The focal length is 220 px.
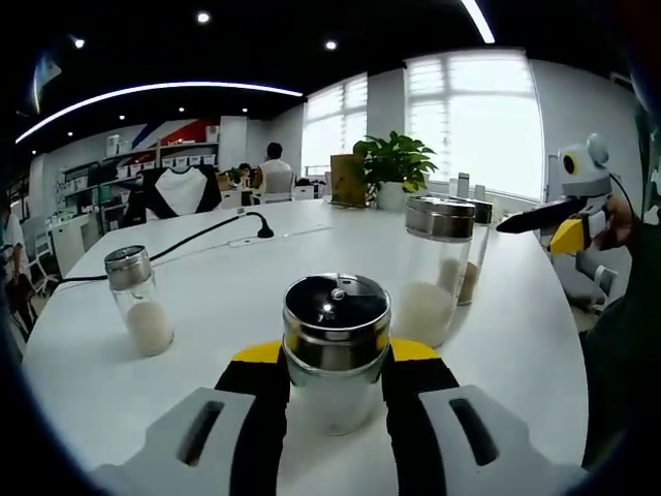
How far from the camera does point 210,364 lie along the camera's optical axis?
5.06 inches

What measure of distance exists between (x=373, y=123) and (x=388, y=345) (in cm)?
316.7

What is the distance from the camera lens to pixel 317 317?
0.239ft

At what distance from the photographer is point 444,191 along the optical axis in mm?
2202

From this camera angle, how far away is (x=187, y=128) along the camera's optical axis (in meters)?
3.476

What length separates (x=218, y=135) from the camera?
3.879m

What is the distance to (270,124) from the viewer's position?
4.797 meters

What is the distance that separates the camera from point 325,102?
3353mm

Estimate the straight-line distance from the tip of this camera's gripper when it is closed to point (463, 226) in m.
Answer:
0.106

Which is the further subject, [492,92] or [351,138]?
[351,138]

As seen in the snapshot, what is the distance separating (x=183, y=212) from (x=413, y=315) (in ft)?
3.724

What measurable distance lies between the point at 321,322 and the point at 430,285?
9.9cm

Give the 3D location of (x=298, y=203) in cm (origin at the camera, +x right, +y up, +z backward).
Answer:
(-19.9, 21.5, -108.0)

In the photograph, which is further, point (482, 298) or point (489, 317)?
point (482, 298)

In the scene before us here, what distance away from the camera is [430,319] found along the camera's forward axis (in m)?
0.147

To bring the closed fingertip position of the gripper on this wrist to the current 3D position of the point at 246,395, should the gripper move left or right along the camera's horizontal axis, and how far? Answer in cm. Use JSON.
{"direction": "left", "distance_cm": 2.9}

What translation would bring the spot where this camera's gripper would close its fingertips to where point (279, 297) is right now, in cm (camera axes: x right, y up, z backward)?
(-6.5, -0.9, -11.3)

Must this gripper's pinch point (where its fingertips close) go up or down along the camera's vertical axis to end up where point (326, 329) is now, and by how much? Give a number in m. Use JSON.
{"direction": "up", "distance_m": 0.023}

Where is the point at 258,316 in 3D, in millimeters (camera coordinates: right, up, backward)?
(-79, -71, -198)

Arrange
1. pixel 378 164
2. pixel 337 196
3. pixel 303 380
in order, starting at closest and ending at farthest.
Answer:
1. pixel 303 380
2. pixel 378 164
3. pixel 337 196

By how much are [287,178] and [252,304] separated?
2585 millimetres

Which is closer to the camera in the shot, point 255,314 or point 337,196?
point 255,314

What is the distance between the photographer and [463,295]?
0.711 feet

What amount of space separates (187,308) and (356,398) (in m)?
0.209

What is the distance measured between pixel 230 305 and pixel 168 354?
0.095 m

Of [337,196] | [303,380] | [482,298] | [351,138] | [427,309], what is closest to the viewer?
[303,380]

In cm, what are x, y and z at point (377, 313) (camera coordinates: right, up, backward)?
(1.4, -2.5, -7.6)
